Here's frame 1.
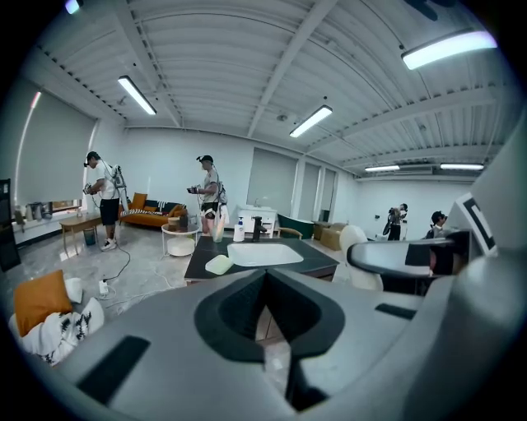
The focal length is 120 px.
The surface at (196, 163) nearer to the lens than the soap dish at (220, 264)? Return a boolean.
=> False
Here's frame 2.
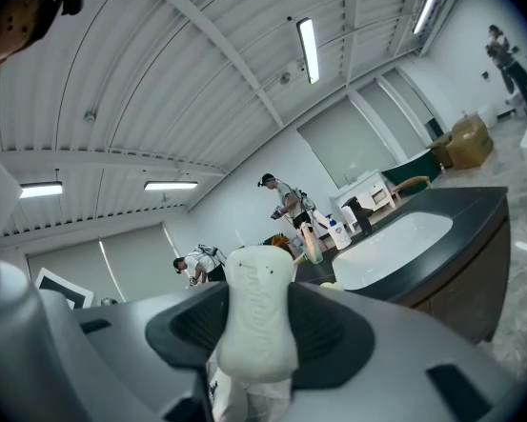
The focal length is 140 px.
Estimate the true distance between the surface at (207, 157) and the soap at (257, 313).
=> ~3.13 metres.
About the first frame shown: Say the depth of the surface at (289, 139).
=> ~3.23 metres.
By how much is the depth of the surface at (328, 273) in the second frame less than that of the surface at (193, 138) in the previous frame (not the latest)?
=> 2.22 metres.
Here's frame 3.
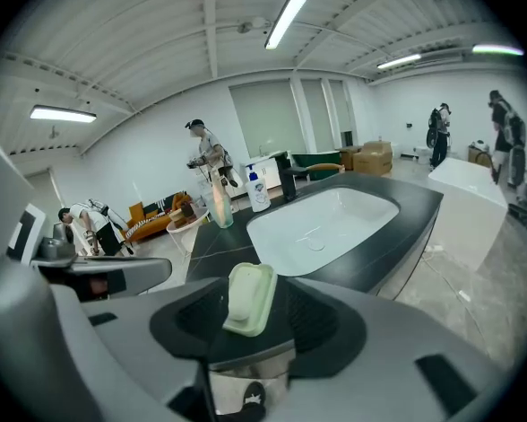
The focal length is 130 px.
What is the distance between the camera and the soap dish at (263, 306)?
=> ~0.17 metres.
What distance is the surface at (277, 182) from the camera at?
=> ~2.75 metres.
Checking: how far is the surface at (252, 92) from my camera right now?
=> ~2.43 metres.
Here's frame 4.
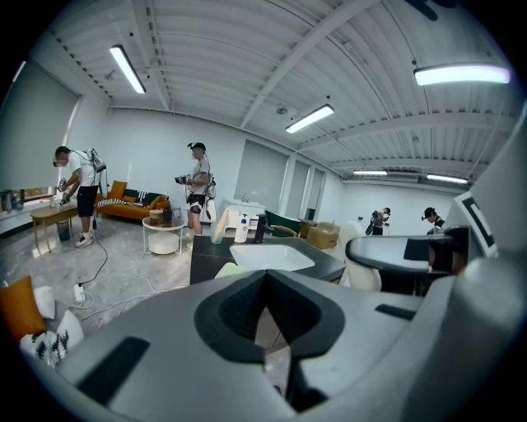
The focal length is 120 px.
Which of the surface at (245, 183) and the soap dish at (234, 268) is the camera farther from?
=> The surface at (245, 183).
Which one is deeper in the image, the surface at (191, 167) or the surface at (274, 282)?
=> The surface at (191, 167).
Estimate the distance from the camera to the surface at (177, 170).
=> ~2.43 metres.
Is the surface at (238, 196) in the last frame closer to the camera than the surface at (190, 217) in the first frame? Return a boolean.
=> False
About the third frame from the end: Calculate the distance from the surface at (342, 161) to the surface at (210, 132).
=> ~2.67 metres.
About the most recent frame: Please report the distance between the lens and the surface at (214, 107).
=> ~2.20 metres.
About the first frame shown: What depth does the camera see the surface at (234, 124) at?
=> ~2.71 metres.
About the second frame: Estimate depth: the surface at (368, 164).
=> ~2.63 metres.
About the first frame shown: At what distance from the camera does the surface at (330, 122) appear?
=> ~2.10 metres.
